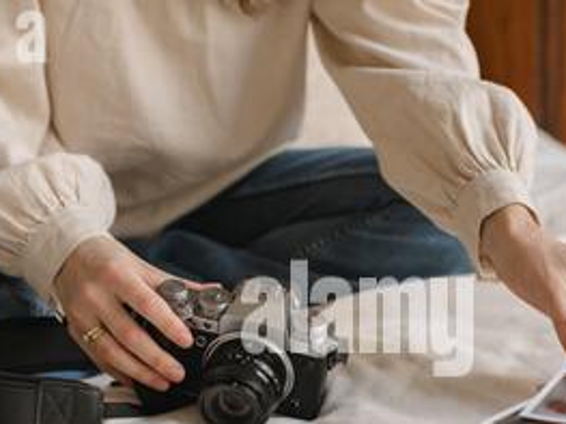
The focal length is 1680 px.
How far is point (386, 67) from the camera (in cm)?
129.2
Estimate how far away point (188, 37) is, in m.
1.33
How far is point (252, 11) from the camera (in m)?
1.34
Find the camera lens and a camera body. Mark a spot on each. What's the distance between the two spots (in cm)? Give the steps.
Camera lens: pixel (242, 386), depth ≈ 105.6 cm
Camera body: pixel (246, 358), depth ≈ 106.2 cm
Difference across the image ≈ 1.8 cm
Depth difference = 106.2 - 105.6 = 0.6 cm
Distance = √(difference across the image² + depth difference²) = √(1.8² + 0.6²) = 1.9 cm
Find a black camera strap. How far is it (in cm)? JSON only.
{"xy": [22, 384], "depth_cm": 106.4}
